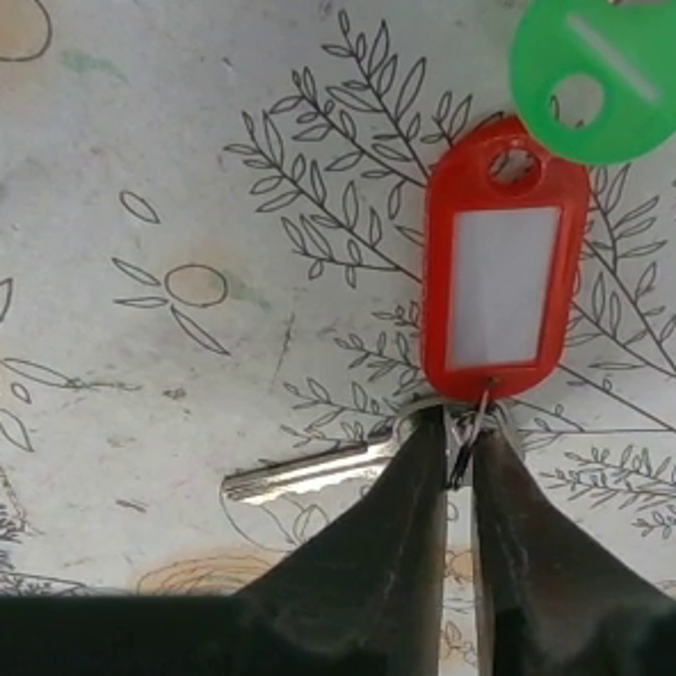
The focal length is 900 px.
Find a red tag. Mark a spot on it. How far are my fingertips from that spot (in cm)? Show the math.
Where the fingertips would meet: pixel (458, 444), depth ≈ 14.9 cm
Red tag: pixel (503, 229), depth ≈ 11.9 cm
Ahead = object depth − fingertip depth = 11.9 − 14.9 = -3.0 cm
Right of the fingertips ≈ 0.6 cm
Down from the fingertips ≈ -3.2 cm
Straight-line distance = √(ahead² + right² + down²) = √((-3.0)² + 0.6² + (-3.2)²) = 4.4 cm
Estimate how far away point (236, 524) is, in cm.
16.4
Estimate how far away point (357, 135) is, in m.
0.110
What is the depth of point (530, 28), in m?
0.094
